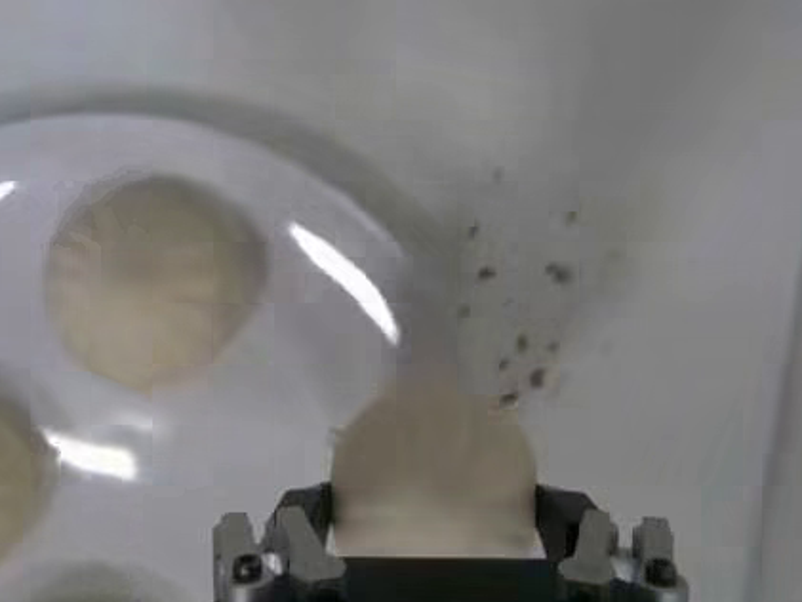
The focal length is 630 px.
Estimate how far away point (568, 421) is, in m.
0.37
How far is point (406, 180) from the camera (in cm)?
33.6
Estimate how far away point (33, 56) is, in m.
0.29
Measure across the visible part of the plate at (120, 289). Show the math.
Actual size ≈ 23.8 cm
Opposite edges: (120, 115), (120, 597)
Apparent size = 597 − 115 = 482 px
